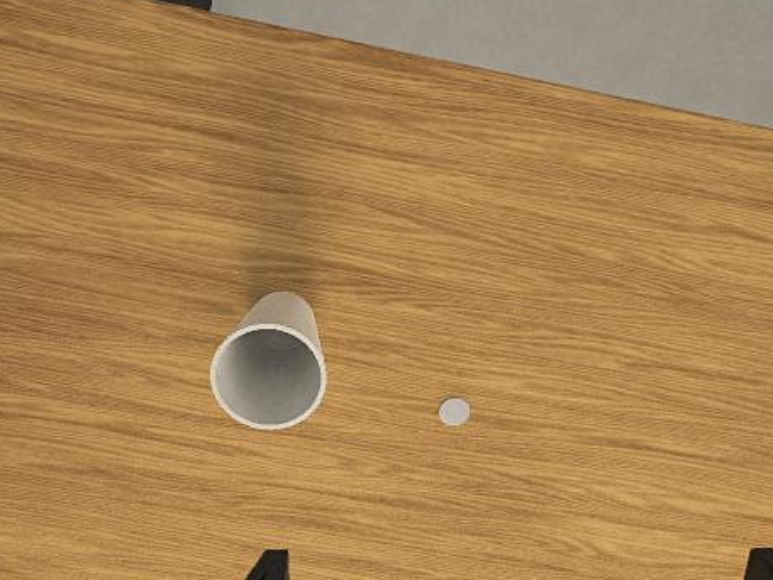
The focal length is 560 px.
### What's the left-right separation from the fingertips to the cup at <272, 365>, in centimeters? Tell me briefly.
About 9.3 cm left.

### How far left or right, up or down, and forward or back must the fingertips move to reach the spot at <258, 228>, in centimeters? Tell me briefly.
The move is 10.2 cm left, 2.2 cm up and 27.5 cm forward.

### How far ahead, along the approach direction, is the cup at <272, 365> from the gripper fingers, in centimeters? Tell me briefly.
25.0 cm along the approach axis.

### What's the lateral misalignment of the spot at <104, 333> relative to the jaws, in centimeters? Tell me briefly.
From here, 21.9 cm left.

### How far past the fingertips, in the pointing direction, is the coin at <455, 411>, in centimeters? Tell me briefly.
Around 27.4 cm to go.

